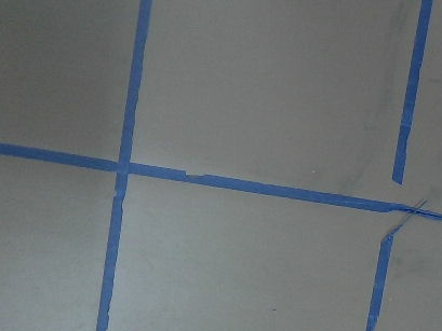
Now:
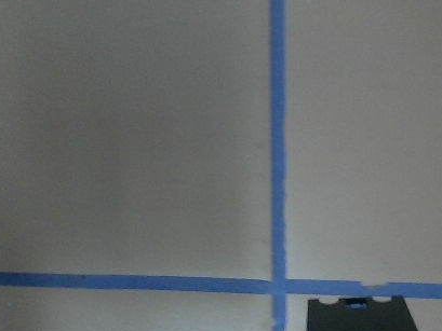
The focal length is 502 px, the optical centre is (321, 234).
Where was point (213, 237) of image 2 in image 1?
[75, 123]
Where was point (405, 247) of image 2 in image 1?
[219, 150]
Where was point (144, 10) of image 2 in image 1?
out of view
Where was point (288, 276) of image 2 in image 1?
[130, 160]
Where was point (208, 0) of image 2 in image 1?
out of view
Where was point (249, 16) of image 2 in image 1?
out of view
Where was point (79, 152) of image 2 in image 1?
out of view
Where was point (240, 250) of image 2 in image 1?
[96, 136]
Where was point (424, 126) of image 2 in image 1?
[242, 66]
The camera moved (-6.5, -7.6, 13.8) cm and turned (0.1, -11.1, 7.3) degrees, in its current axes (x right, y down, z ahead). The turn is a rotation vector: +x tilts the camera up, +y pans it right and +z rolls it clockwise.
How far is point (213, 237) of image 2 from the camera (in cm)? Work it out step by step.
Match in image 1: (75, 123)
Lens distortion: small
With the camera's turn undone = (75, 123) rotated by (-0.1, 11.1, -7.3) degrees = (175, 156)
Disparity in y = 156 − 237 = -81 px
Pixels from centre = 156 − 234 = -78 px
Depth = (focal length × move down − pixels from centre × move ahead) / disparity = (502 × (-7.6) − (-78) × 13.8) / (-81) = (-3815.2 − (-1076.4)) / (-81) = -2738.8 / (-81) = 33.8 cm
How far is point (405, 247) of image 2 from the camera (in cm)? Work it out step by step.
Match in image 1: (219, 150)
Lens distortion: small
With the camera's turn undone = (219, 150) rotated by (-0.1, 11.1, -7.3) degrees = (308, 160)
Disparity in x = 308 − 405 = -97 px
Pixels from centre = 308 − 321 = -13 px
Depth = (focal length × move right − pixels from centre × move ahead) / disparity = (502 × (-6.5) − (-13) × 13.8) / (-97) = (-3263 − (-179.4)) / (-97) = -3083.6 / (-97) = 31.8 cm
